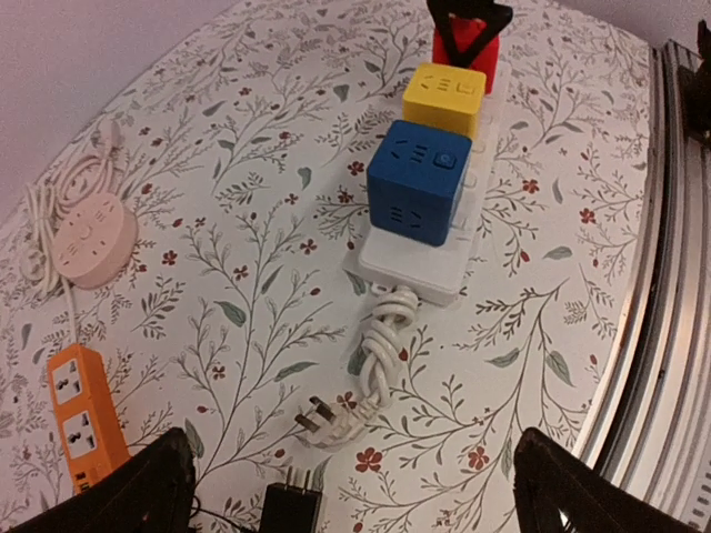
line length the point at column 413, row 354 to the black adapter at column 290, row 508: 14 centimetres
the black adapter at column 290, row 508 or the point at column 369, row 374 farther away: the point at column 369, row 374
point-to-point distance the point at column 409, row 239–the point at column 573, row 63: 39 centimetres
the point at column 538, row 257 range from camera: 30 centimetres
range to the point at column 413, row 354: 27 centimetres
